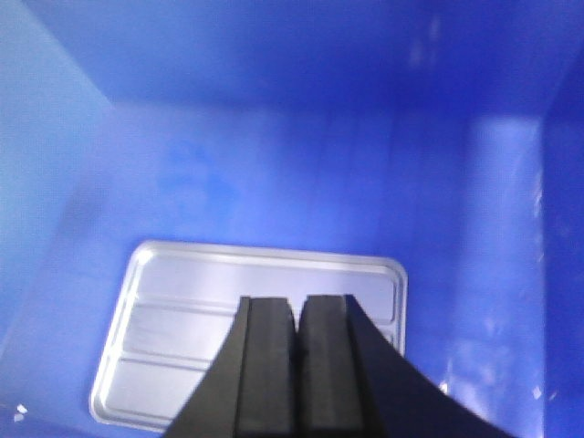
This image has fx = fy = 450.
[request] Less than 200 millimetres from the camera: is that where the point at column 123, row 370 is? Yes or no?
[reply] no
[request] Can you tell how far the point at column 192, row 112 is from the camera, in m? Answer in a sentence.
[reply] The camera sees the point at column 192, row 112 at a depth of 0.443 metres.
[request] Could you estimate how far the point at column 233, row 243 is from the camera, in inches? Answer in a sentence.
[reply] The camera is separated from the point at column 233, row 243 by 14.7 inches.
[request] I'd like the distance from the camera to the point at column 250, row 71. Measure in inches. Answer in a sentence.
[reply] The camera is separated from the point at column 250, row 71 by 15.1 inches.
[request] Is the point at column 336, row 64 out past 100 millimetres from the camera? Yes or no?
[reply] yes
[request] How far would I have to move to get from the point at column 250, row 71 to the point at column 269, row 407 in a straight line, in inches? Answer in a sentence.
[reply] The straight-line distance between the point at column 250, row 71 and the point at column 269, row 407 is 13.6 inches.
